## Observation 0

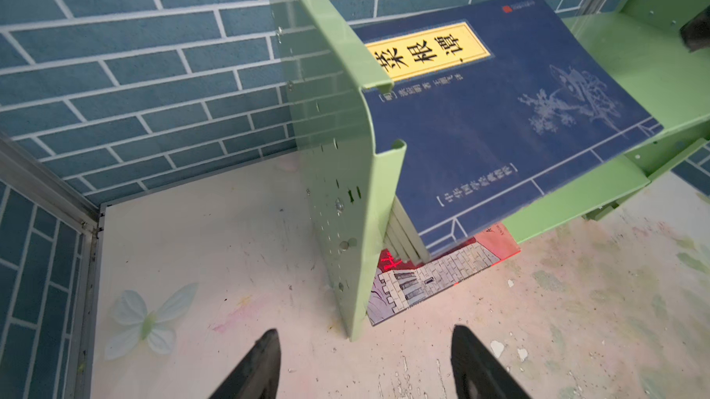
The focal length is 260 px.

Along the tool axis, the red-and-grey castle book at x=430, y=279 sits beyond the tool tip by 152 mm.
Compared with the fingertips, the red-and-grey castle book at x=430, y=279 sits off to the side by 74 mm to the right.
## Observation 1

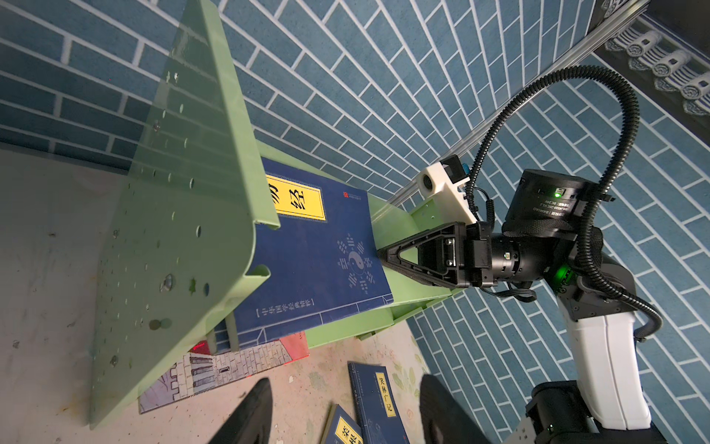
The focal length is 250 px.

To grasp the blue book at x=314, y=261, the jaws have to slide left.
